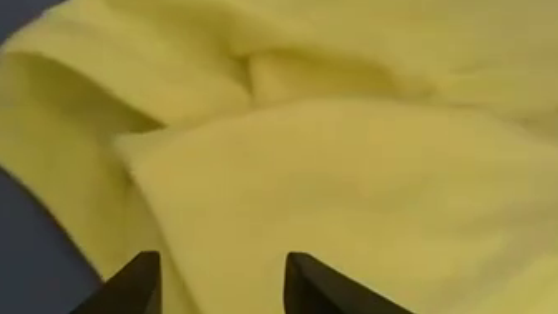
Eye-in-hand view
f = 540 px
[request] What's the depth of point (78, 29) in this frame?
[reply] Approximately 18.3 cm.
[request] distance from camera to point (327, 63)?
[reply] Approximately 22.4 cm.
[request] Point (284, 98) — depth?
[reply] Approximately 21.7 cm.
[request] Is point (55, 298) out past 40 cm from the camera? Answer yes or no.
[reply] No.
[request] How far away from the viewer does point (313, 34) sit?
[reply] Approximately 21.9 cm.
[request] Estimate depth: point (314, 4).
[reply] Approximately 22.6 cm.
[request] Depth reading at point (294, 245)?
[reply] Approximately 20.5 cm.
